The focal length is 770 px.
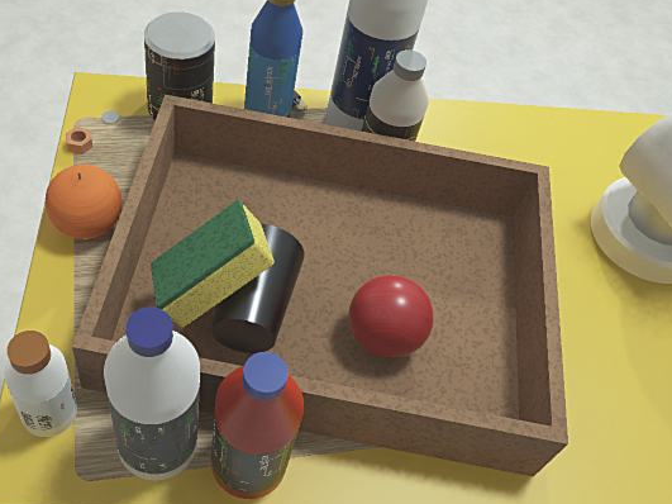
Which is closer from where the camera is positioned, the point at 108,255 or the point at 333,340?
the point at 108,255

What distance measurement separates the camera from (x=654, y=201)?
785 millimetres

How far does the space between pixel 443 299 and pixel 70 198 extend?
1.227 feet

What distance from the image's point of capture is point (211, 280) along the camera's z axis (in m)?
0.629

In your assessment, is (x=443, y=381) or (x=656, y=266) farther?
(x=656, y=266)

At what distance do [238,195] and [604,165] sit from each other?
1.427 ft

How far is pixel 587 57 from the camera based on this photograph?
2224mm

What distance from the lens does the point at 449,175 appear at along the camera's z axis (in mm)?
809

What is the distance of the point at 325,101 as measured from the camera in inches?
36.11

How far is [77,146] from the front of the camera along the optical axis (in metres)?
0.800

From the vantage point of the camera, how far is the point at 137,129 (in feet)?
2.766

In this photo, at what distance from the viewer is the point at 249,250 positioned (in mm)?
622

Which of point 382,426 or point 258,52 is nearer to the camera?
point 382,426

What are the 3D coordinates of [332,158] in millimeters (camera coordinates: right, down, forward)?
(-4, -98, 809)

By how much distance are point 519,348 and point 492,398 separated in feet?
0.193

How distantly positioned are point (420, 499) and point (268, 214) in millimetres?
319

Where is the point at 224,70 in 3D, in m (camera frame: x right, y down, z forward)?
(-0.289, -0.471, 1.968)
